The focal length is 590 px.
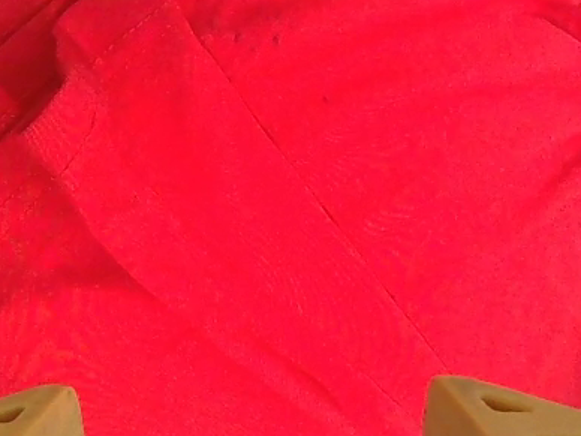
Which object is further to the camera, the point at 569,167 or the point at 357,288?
the point at 569,167

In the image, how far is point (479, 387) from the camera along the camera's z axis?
0.089 m

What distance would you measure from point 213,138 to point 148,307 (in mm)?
60

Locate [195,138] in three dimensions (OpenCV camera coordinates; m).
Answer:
(-0.031, -0.026, 0.187)

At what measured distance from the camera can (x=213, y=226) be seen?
199 millimetres

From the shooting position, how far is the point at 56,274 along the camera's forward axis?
0.166 metres

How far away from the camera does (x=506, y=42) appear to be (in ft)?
0.984

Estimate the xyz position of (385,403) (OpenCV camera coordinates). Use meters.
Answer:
(0.046, 0.092, 0.297)

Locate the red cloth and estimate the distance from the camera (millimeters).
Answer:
[339, 137], 234 millimeters

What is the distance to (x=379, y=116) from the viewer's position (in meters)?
0.248

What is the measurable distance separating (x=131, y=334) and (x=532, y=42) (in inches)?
10.10

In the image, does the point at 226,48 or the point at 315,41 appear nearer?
the point at 226,48

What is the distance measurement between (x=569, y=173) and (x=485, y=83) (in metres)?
0.130

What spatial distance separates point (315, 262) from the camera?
239 mm

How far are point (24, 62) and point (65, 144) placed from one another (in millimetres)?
26

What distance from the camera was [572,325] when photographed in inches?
17.82

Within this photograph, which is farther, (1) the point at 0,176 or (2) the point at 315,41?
(2) the point at 315,41

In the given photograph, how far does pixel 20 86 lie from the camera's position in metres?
0.147
